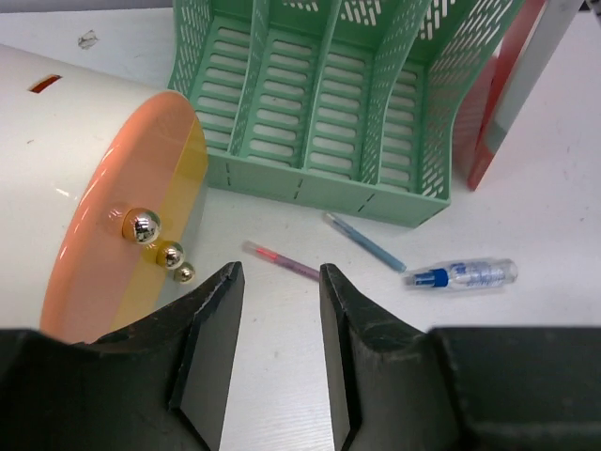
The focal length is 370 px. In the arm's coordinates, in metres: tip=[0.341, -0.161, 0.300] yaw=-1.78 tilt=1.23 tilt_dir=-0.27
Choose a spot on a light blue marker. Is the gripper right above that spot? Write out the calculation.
Light blue marker: at (336, 223)
Where the gripper would land: (249, 326)
Offset right in the image ≈ 0.102 m
Offset up in the image ≈ 0.125 m
Image right, in the arm's axes = (cos(yaw), sin(yaw)) = (cos(-1.78), sin(-1.78)) = (-0.208, -0.978)
Image up, in the arm's axes = (-sin(yaw), cos(yaw)) = (0.978, -0.208)
Move = offset right * image right + offset up * image up = 0.102 * (-0.208, -0.978) + 0.125 * (0.978, -0.208) = (0.101, -0.126) m
Target = tip + move = (0.341, -0.161) + (0.101, -0.126) = (0.442, -0.287) m
Distance to move = sqrt(0.101^2 + (-0.126)^2) = 0.161 m
Lined up (within 0.02 m)? 0.161 >= 0.02, so no
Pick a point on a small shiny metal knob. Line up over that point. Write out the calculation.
Small shiny metal knob: at (143, 223)
Where the gripper would land: (249, 326)
Offset right in the image ≈ -0.074 m
Offset up in the image ≈ 0.041 m
Image right, in the arm's axes = (cos(yaw), sin(yaw)) = (cos(-1.78), sin(-1.78)) = (-0.208, -0.978)
Image up, in the arm's axes = (-sin(yaw), cos(yaw)) = (0.978, -0.208)
Move = offset right * image right + offset up * image up = -0.074 * (-0.208, -0.978) + 0.041 * (0.978, -0.208) = (0.055, 0.064) m
Target = tip + move = (0.341, -0.161) + (0.055, 0.064) = (0.396, -0.097) m
Distance to move = sqrt(0.055^2 + 0.064^2) = 0.084 m
Already lined up (within 0.02 m)? 0.084 >= 0.02, so no
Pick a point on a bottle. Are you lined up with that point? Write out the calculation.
Bottle: at (485, 272)
Where the gripper would land: (249, 326)
Offset right in the image ≈ 0.279 m
Offset up in the image ≈ 0.062 m
Image right, in the arm's axes = (cos(yaw), sin(yaw)) = (cos(-1.78), sin(-1.78)) = (-0.208, -0.978)
Image up, in the arm's axes = (-sin(yaw), cos(yaw)) = (0.978, -0.208)
Move = offset right * image right + offset up * image up = 0.279 * (-0.208, -0.978) + 0.062 * (0.978, -0.208) = (0.003, -0.286) m
Target = tip + move = (0.341, -0.161) + (0.003, -0.286) = (0.344, -0.447) m
Distance to move = sqrt(0.003^2 + (-0.286)^2) = 0.286 m
Lined up (within 0.02 m)? 0.286 >= 0.02, so no
